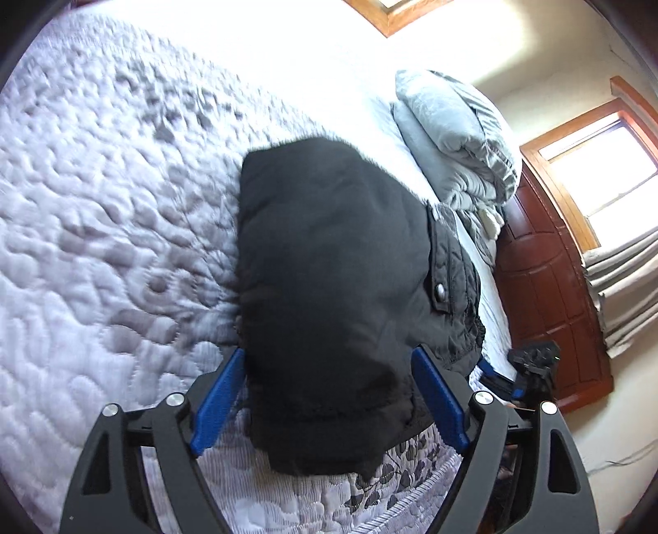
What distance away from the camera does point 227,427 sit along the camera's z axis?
0.107m

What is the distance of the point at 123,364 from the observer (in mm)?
89

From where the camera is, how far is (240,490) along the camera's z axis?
0.094 metres

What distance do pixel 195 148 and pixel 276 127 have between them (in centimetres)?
15.0

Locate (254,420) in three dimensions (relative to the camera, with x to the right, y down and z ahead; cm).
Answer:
(-3.6, 6.8, 10.8)

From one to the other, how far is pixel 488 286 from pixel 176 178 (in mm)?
1065

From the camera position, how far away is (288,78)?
1.384 feet

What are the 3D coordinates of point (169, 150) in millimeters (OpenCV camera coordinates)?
(-125, -104, 152)

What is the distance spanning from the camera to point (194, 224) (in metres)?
0.151

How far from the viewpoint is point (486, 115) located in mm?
749

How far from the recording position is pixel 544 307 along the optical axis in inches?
37.77

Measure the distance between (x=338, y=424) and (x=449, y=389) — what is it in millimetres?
52

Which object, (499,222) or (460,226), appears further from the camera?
(499,222)

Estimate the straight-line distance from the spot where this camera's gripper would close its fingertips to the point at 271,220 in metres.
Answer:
0.076

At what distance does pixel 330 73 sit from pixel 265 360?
0.977 m

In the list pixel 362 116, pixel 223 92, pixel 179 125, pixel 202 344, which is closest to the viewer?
pixel 202 344

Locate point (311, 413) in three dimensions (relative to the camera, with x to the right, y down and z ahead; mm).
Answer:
(-8, 58, 103)

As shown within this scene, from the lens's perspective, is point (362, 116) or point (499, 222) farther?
point (499, 222)

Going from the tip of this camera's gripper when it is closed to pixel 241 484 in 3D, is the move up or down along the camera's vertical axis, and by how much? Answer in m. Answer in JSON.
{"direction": "down", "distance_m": 0.070}

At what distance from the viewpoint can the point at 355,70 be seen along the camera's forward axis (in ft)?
4.219

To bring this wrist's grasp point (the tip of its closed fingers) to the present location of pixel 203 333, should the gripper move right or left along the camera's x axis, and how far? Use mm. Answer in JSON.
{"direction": "left", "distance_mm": 70}

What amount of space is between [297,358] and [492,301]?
3.219 ft

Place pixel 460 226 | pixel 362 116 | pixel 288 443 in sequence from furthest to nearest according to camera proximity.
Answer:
pixel 460 226, pixel 362 116, pixel 288 443

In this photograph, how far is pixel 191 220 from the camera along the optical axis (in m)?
0.149

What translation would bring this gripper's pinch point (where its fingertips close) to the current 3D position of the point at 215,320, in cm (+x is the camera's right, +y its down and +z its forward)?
(-6.6, -1.2, 0.8)

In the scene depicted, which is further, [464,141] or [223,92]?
[464,141]

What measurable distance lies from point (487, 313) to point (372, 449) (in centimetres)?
79.9
